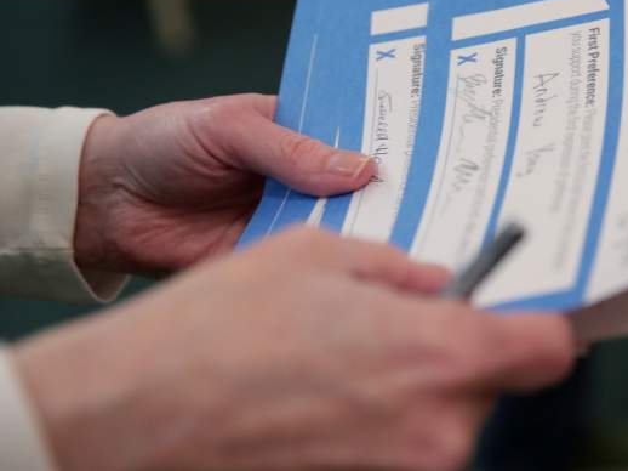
the dark pen depth value: 60.3 cm
object width the dark pen: 0.8 cm
